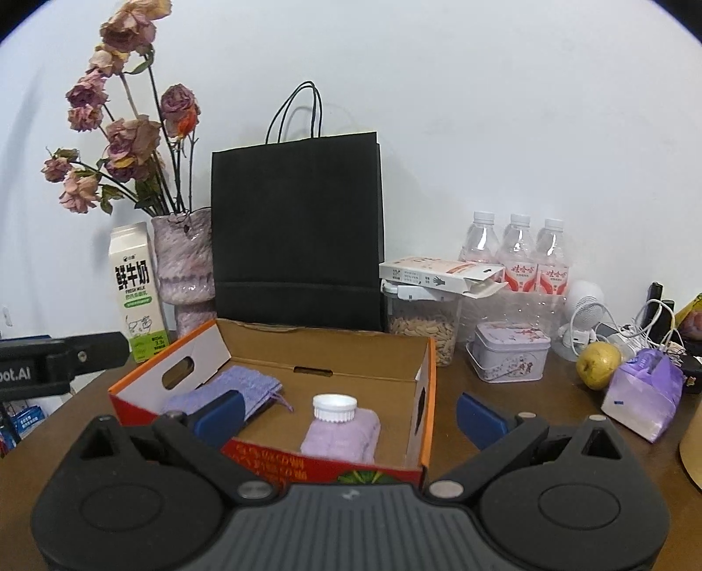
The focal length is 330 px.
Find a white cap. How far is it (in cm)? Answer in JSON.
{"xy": [335, 407], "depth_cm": 28.3}
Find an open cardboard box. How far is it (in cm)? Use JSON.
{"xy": [351, 358], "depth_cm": 44.0}
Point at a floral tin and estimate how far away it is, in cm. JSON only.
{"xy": [509, 356], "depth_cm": 40.4}
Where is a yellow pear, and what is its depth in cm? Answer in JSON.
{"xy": [599, 365], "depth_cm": 34.7}
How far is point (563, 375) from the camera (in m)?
0.418
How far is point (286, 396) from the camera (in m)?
0.406
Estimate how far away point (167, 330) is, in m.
0.528
